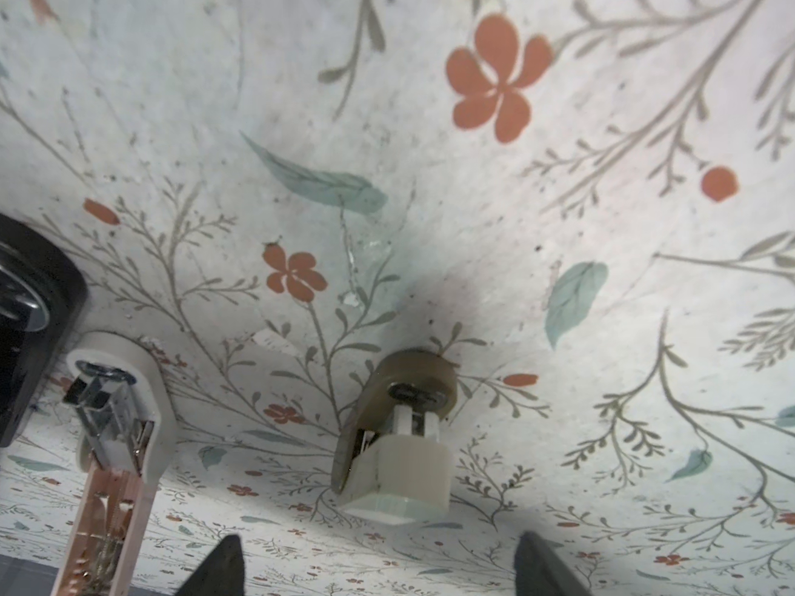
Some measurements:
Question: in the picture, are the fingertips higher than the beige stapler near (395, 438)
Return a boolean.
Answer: false

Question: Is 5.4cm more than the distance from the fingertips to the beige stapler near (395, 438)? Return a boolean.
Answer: true

